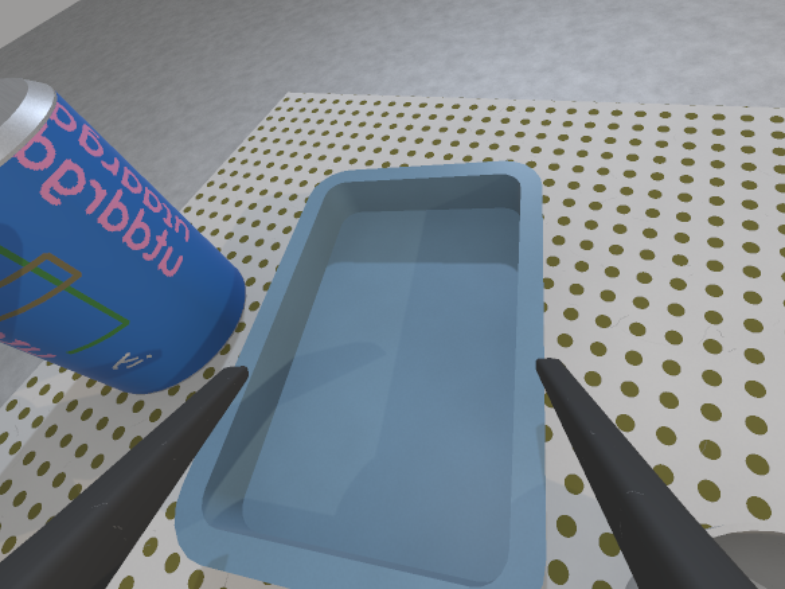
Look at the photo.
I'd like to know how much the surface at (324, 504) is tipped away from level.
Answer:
approx. 0°
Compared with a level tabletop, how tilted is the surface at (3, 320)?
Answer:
approx. 90°
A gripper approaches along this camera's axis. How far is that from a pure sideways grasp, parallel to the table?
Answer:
approx. 54°
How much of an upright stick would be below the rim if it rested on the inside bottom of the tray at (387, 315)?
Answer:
approx. 2.1 cm
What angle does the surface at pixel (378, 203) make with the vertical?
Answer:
approx. 0°
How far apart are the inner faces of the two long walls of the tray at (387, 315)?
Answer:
approx. 8.9 cm
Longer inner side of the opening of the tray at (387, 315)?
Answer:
approx. 13.9 cm
